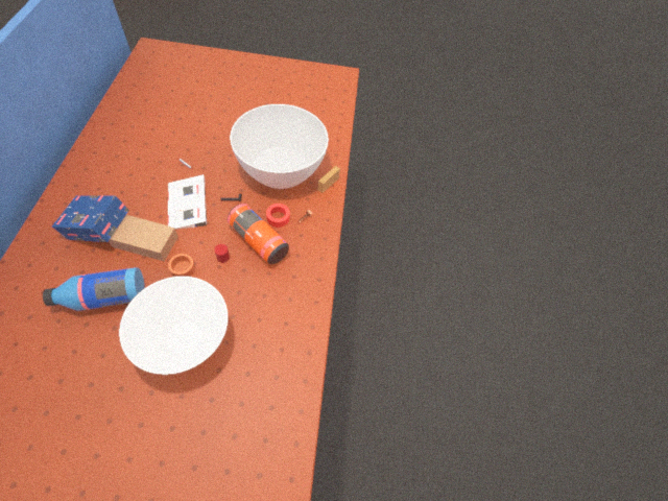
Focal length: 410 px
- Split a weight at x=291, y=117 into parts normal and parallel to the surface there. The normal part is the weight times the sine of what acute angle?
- 15 degrees.
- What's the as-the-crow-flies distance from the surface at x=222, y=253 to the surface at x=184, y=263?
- 8 cm.
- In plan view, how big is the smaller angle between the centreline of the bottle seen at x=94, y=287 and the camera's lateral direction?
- 12 degrees.
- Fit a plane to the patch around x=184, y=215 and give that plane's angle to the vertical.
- 78 degrees.
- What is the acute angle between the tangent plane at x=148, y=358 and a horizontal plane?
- 55 degrees.
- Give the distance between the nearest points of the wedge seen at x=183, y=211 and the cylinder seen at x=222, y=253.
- 7 cm.
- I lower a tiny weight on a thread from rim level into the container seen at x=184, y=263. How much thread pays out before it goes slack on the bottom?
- 2 cm.
